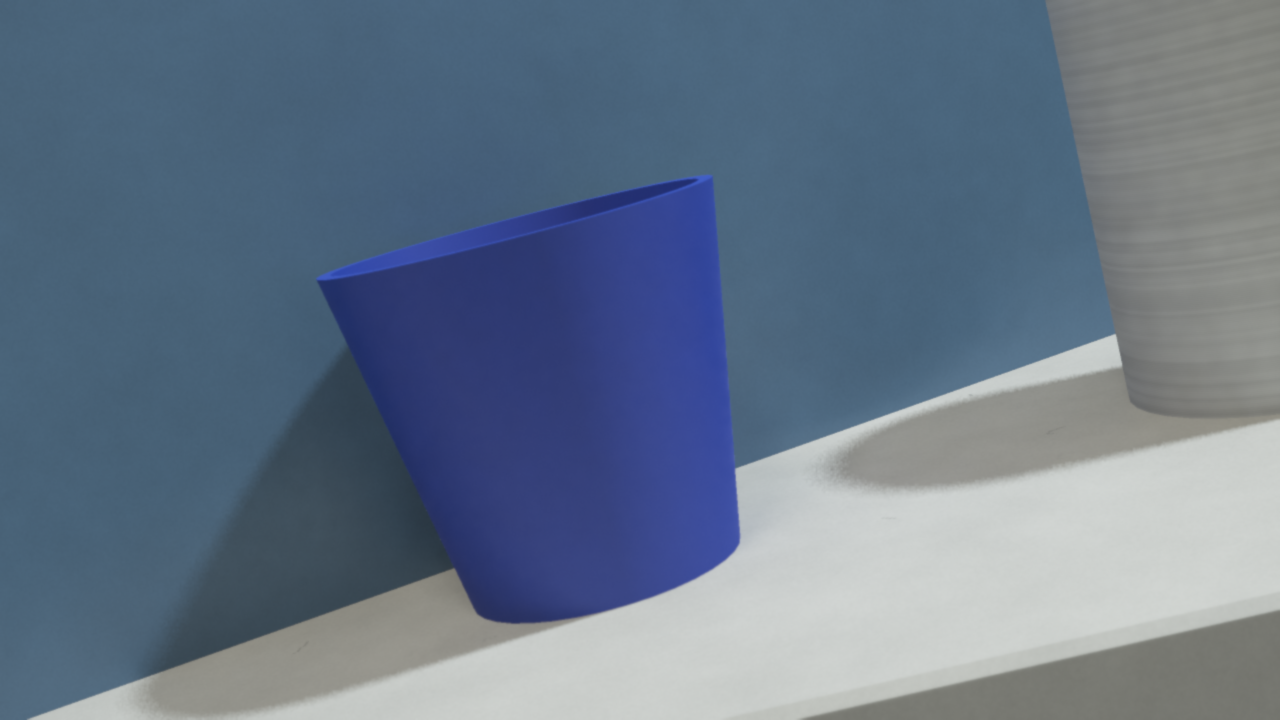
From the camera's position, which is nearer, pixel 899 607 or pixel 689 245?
pixel 899 607

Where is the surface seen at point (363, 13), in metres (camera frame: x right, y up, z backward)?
(-0.064, 0.081, -0.367)

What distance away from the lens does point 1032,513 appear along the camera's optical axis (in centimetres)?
30.9

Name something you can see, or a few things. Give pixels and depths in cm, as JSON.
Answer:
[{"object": "cup", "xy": [559, 397], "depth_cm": 30.2}]

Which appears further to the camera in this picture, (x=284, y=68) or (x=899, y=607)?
(x=284, y=68)

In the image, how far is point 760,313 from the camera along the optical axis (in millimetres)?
409

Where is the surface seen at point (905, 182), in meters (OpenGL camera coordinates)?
(0.071, 0.048, -0.424)

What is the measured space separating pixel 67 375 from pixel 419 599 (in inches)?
3.64

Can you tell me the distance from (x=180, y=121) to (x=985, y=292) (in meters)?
0.217

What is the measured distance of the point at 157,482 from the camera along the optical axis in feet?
1.161

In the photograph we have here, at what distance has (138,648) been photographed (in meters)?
0.354

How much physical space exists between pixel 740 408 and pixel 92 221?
0.165 metres

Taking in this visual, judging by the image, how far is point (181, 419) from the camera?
35.5cm

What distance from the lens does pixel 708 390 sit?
0.321 m

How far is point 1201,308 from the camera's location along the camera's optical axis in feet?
1.104

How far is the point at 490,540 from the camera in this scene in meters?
0.317

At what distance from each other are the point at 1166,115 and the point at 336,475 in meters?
0.201
